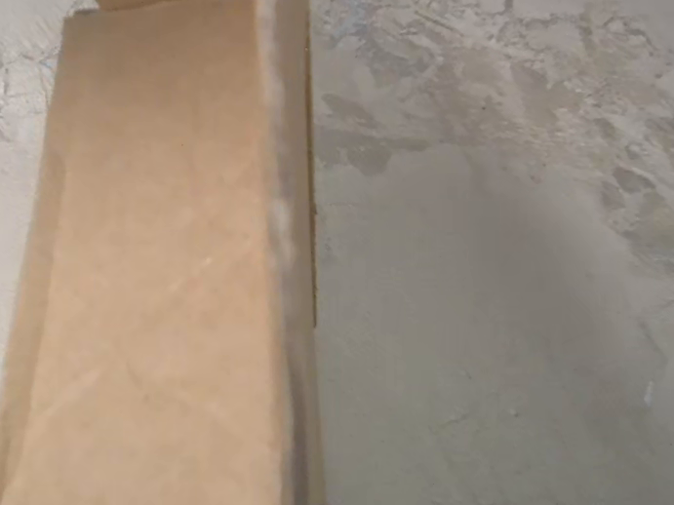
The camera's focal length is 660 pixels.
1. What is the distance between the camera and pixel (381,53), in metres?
0.35 m
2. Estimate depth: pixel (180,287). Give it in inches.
4 in
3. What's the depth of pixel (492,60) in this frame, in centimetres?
35 cm
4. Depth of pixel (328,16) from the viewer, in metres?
0.36 m
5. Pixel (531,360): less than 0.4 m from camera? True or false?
true
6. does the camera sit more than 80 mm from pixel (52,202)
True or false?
true
